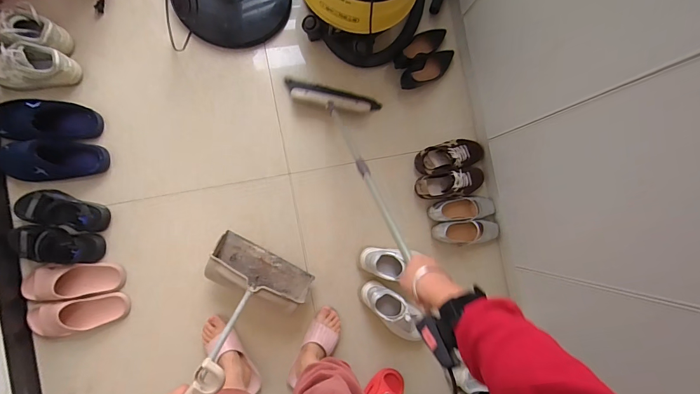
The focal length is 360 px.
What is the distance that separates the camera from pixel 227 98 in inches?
45.67

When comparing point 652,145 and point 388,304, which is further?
point 388,304

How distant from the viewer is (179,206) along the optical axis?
1.118m

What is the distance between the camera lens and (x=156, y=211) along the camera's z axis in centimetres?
110.9

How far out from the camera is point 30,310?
1.030m

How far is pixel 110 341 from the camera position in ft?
3.481

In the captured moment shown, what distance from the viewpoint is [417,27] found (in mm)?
1271

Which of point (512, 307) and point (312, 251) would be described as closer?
point (512, 307)

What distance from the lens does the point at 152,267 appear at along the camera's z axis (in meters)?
1.092

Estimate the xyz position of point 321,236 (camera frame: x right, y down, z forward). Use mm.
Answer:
(-94, 132, 1196)

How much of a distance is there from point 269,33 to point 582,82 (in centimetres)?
91.2

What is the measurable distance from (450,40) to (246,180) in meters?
0.872

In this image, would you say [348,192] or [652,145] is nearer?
[652,145]

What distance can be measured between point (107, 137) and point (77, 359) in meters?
0.655

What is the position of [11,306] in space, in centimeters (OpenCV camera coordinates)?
(-93.0, 30.1, 98.6)

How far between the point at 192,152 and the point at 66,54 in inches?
17.29

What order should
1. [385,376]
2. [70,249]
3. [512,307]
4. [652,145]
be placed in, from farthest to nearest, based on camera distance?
[385,376]
[70,249]
[652,145]
[512,307]

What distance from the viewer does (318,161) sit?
3.959 feet

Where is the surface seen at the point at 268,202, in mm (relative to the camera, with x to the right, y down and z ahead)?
(-263, 17, 1156)

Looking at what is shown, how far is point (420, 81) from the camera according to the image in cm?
123.2

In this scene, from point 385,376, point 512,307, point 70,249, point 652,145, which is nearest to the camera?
point 512,307

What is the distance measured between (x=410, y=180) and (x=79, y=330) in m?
1.098

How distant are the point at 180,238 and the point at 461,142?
3.221 feet
